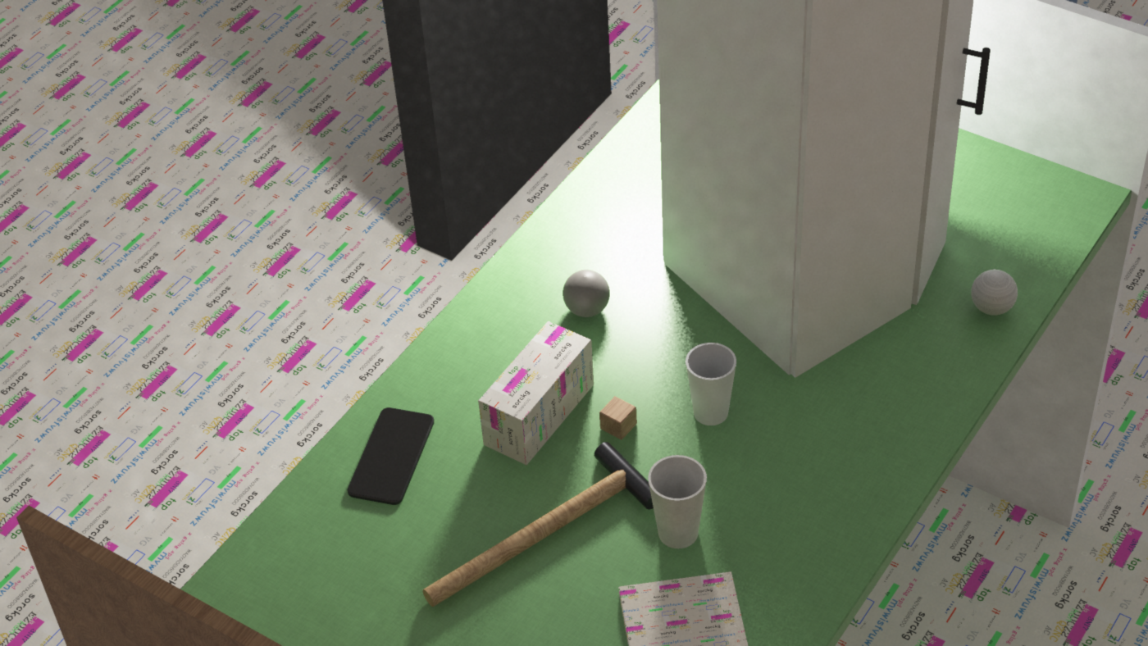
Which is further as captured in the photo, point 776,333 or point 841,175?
point 776,333

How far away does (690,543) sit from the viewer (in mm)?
2582

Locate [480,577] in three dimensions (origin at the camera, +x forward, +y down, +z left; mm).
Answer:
(2554, 318, 117)

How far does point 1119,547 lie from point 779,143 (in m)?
1.37

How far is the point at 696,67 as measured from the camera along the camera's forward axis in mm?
2595

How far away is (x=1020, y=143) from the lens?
10.032 feet

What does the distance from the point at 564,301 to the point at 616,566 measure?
442 mm

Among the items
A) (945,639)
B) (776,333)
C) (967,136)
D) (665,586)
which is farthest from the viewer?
(945,639)

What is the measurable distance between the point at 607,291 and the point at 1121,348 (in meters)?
1.42

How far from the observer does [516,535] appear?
257.6 cm

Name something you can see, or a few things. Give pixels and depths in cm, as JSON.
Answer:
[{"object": "ball", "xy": [994, 292], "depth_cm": 279.0}, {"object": "cup", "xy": [711, 381], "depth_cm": 264.3}]

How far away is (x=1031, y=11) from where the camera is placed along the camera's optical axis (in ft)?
9.48

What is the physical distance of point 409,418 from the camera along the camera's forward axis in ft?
9.00

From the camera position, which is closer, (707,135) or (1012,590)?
(707,135)

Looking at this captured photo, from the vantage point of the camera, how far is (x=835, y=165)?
8.308 ft

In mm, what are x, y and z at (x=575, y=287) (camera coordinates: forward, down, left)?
(2826, -49, -2)

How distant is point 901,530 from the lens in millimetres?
2584

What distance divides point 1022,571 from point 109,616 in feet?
5.83
